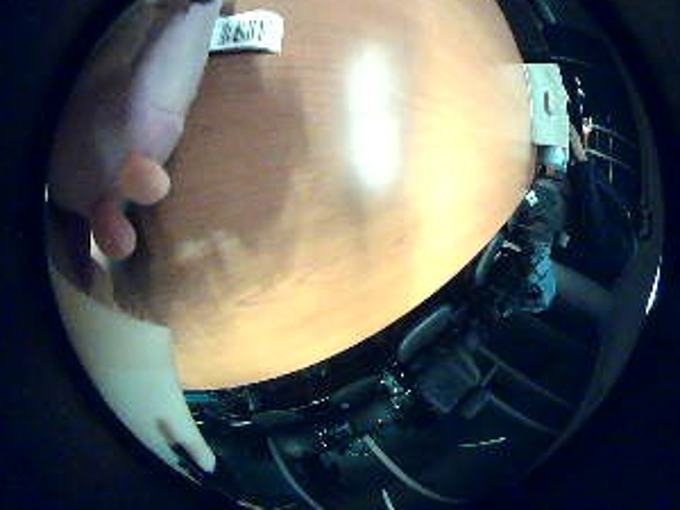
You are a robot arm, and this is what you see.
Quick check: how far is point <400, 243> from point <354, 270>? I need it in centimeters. 4.9 cm
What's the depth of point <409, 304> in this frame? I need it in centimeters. 21.4 cm
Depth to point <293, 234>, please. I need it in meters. 0.103 m
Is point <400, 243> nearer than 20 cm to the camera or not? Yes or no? yes
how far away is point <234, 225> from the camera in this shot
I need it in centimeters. 8.5 cm
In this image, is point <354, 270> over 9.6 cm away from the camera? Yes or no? yes
